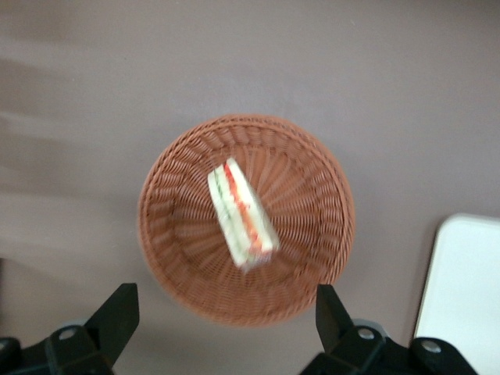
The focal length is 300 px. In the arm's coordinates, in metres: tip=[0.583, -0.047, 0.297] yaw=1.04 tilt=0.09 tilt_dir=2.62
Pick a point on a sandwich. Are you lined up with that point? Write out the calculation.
Sandwich: pixel (241, 212)
Spot straight below the gripper: (241, 224)
Offset right in the picture: about 0.000 m
Offset up in the picture: about 0.012 m
Picture right, in the arm's axes = (cos(yaw), sin(yaw)) = (cos(1.04), sin(1.04)) = (0.506, 0.862)
Picture up, in the arm's axes = (-sin(yaw), cos(yaw)) = (-0.862, 0.506)
Move = offset right * picture right + offset up * picture up = 0.000 * (0.506, 0.862) + 0.012 * (-0.862, 0.506) = (-0.010, 0.006) m
Goal = tip + move = (0.583, -0.047) + (-0.010, 0.006) = (0.573, -0.041) m
Length of the move = sqrt((-0.010)^2 + 0.006^2) = 0.012 m
Lined up (within 0.02 m)? 0.012 < 0.02, so yes
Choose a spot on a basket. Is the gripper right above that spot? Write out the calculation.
Basket: pixel (313, 169)
Spot straight below the gripper: (241, 224)
Offset right in the picture: about 0.100 m
Offset up in the picture: about 0.062 m
Picture right, in the arm's axes = (cos(yaw), sin(yaw)) = (cos(1.04), sin(1.04)) = (0.506, 0.862)
Picture up, in the arm's axes = (-sin(yaw), cos(yaw)) = (-0.862, 0.506)
Move = offset right * picture right + offset up * picture up = 0.100 * (0.506, 0.862) + 0.062 * (-0.862, 0.506) = (-0.003, 0.118) m
Goal = tip + move = (0.583, -0.047) + (-0.003, 0.118) = (0.580, 0.071) m
Length of the move = sqrt((-0.003)^2 + 0.118^2) = 0.118 m
Lined up (within 0.02 m)? 0.118 >= 0.02, so no
